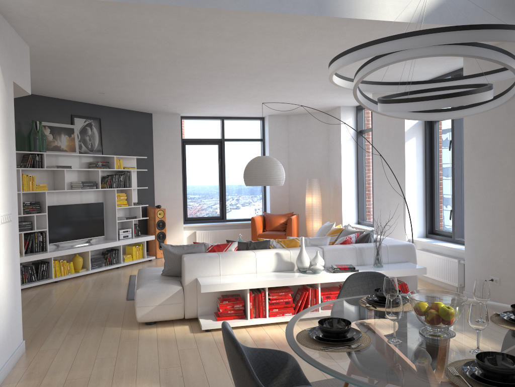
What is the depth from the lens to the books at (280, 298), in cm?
489.4
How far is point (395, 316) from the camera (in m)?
2.047
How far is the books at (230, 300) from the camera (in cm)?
482.0
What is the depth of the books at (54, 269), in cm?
710.6
